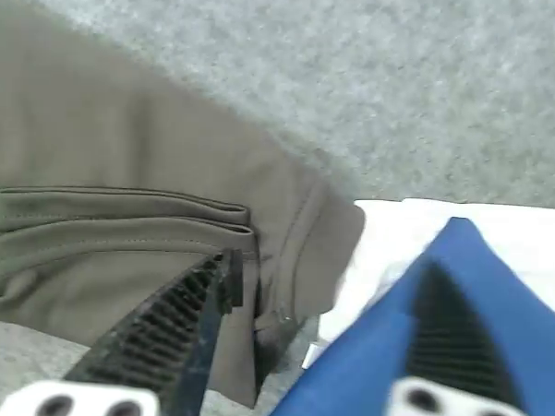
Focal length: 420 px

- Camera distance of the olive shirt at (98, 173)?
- 18.3 cm
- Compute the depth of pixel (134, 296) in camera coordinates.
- 19.4 cm
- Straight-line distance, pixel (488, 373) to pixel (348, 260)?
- 10.7 cm
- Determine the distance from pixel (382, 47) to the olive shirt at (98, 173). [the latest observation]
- 13.2 cm
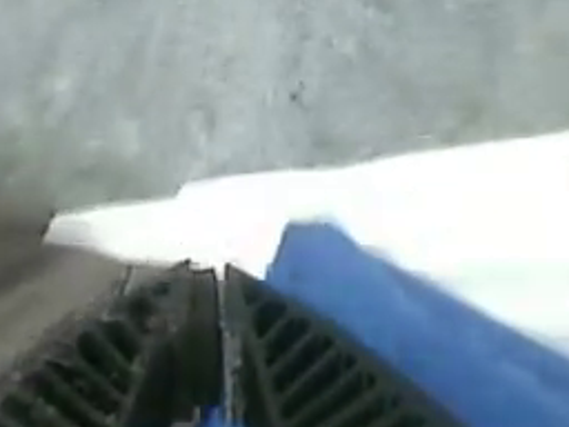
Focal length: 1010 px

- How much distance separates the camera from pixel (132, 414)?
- 10.6 cm
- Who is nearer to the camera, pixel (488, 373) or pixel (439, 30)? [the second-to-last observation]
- Pixel (488, 373)
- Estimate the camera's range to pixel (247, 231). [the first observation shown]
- 18.9 cm
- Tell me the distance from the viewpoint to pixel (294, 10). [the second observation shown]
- 14.7 cm
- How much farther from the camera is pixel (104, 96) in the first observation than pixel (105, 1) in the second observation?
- 2.7 cm
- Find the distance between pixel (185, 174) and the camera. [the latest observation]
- 15.4 cm
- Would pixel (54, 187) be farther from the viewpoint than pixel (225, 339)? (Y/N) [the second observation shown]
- Y
